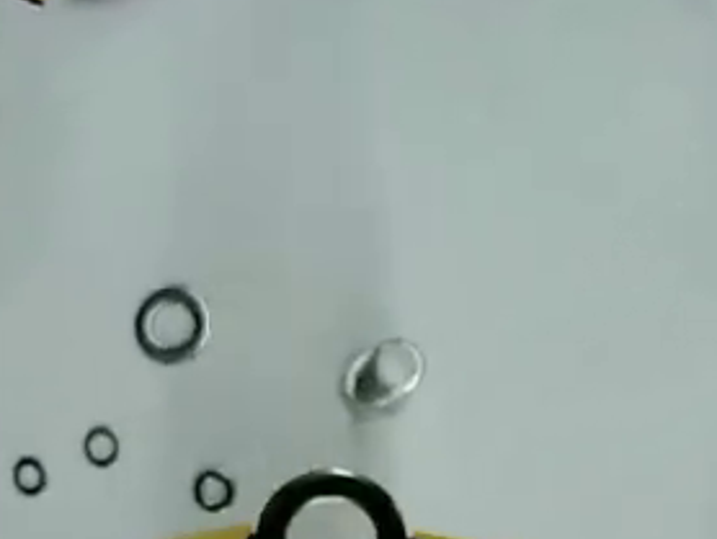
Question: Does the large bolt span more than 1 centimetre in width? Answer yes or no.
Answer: Yes

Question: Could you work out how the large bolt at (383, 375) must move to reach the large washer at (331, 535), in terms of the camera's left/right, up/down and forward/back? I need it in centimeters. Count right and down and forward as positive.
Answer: (-2.0, 7.1, 0.4)

